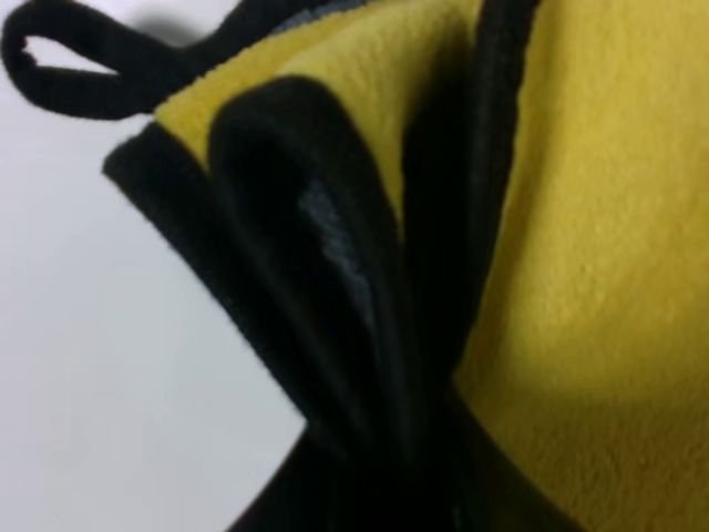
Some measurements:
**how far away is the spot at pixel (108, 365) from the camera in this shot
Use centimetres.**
19.3

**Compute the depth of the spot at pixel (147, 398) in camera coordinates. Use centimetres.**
19.4

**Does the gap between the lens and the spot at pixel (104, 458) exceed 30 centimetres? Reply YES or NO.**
NO

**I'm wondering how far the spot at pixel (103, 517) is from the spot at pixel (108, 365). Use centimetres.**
5.0

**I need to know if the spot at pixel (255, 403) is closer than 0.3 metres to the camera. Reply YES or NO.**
YES

